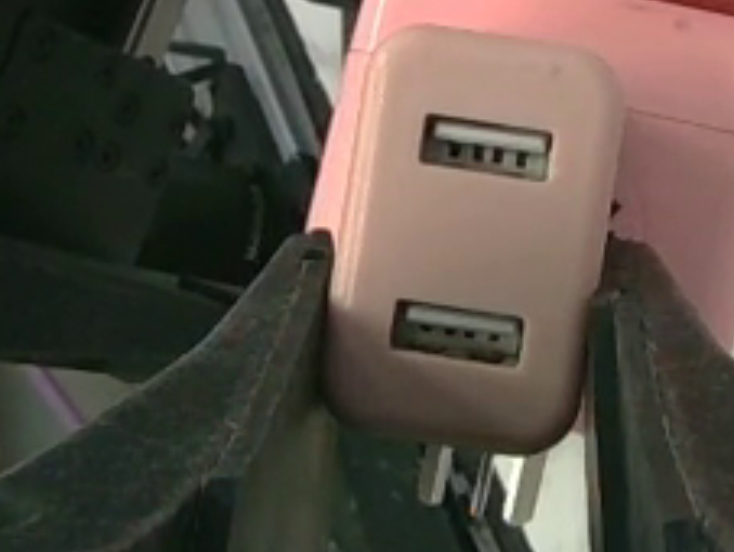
1. If I add a logo on one half, which half makes it overlap the plug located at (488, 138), left or right?
right
2. Would someone who claims the plug lies right of the image centre be mistaken?
no
